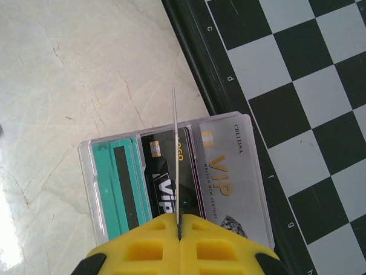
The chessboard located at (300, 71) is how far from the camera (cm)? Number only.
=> 19
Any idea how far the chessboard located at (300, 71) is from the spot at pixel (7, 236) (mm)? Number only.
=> 264
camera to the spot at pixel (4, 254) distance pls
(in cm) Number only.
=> 18
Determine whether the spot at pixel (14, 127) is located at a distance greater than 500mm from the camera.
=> no
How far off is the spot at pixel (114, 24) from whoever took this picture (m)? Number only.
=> 0.20
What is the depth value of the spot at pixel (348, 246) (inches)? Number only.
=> 7
